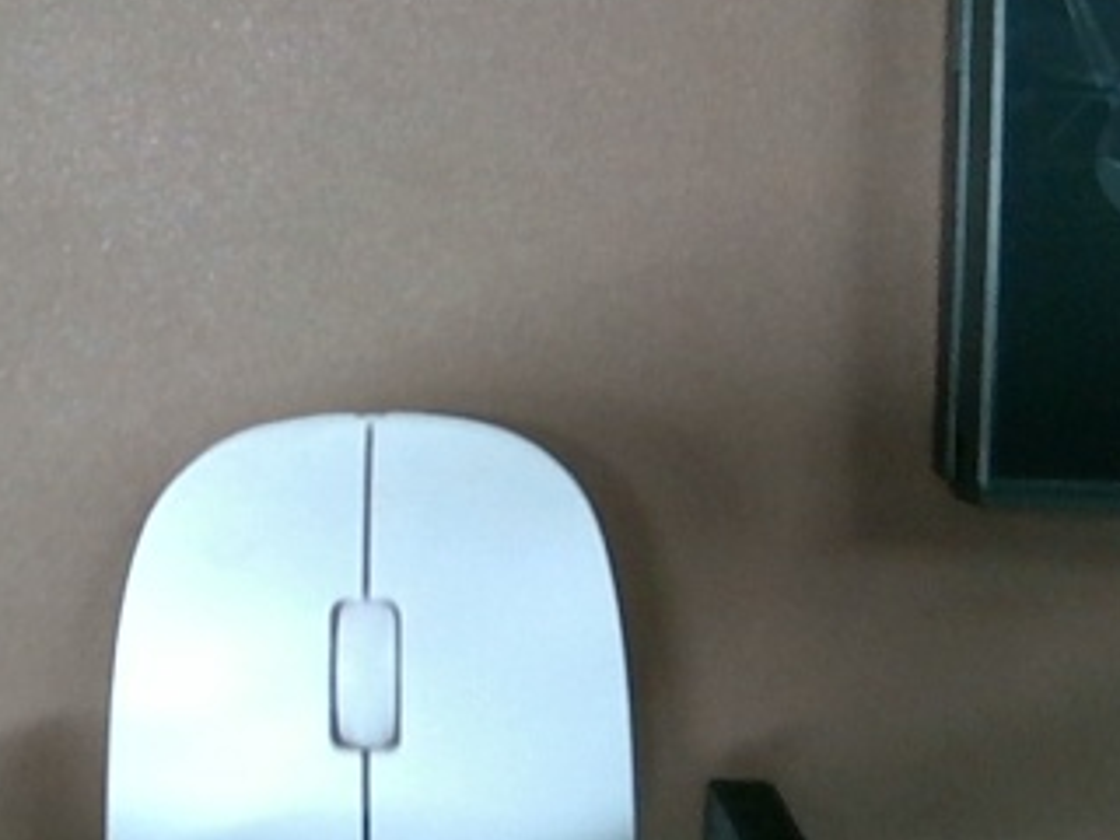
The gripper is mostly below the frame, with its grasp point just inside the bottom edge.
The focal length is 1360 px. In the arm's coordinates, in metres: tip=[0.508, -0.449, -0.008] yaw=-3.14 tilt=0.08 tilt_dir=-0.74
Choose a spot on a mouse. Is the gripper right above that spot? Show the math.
Mouse: at (369, 834)
Going straight down, the gripper lands at: (307, 811)
Gap right in the picture ≈ 0.010 m
Gap up in the picture ≈ 0.006 m
Picture right, in the arm's axes = (cos(yaw), sin(yaw)) = (cos(-3.14), sin(-3.14)) = (-1.000, -0.002)
Picture up, in the arm's axes = (-sin(yaw), cos(yaw)) = (0.002, -1.000)
Move = gap right × picture right + gap up × picture up = 0.010 × (-1.000, -0.002) + 0.006 × (0.002, -1.000) = (-0.010, -0.006) m
Target = tip + move = (0.508, -0.449) + (-0.010, -0.006) = (0.498, -0.455) m
Length of the move = √((-0.010)² + (-0.006)²) = 0.012 m
Lined up (within 0.02 m)? 0.012 < 0.02, so yes
